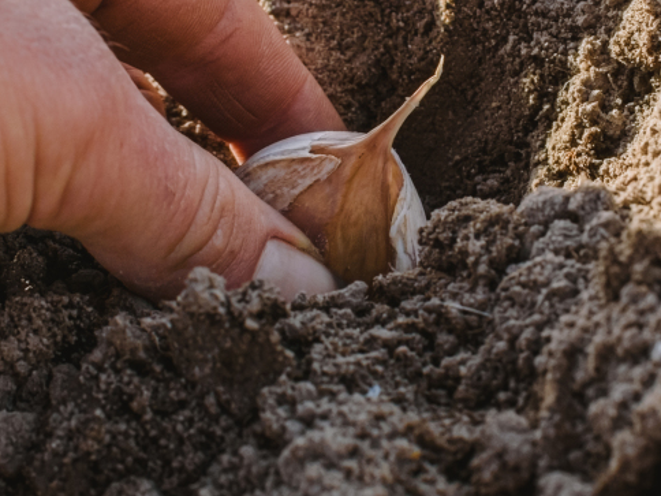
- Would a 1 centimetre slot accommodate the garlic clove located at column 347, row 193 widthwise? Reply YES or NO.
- NO
